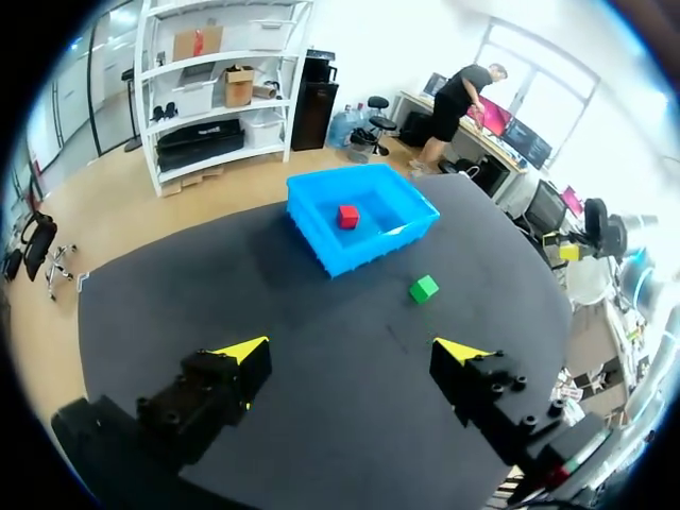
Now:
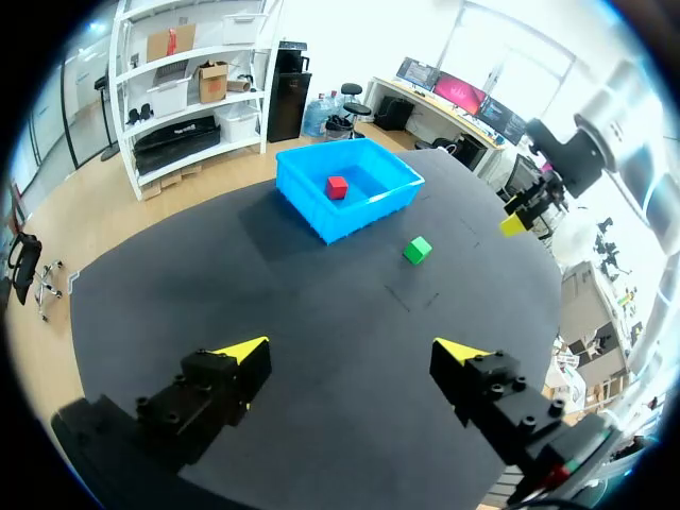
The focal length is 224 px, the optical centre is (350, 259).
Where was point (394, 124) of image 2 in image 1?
[418, 141]
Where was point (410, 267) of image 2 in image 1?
[415, 306]
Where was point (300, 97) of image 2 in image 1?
[326, 107]
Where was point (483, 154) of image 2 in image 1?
[506, 177]
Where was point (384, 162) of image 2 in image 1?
[400, 191]
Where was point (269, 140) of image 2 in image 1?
[293, 149]
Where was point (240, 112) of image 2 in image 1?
[265, 118]
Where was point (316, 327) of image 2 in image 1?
[311, 361]
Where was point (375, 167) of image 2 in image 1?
[391, 195]
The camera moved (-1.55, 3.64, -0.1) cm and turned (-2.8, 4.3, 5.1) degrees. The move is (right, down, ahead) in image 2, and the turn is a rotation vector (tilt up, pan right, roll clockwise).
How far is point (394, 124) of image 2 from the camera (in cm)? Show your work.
In image 1: (418, 141)
Lens distortion: too large to triangulate
Depth ≈ 254.1 cm
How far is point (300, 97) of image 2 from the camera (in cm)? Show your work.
In image 1: (326, 107)
Lens distortion: too large to triangulate
Depth ≈ 153.1 cm
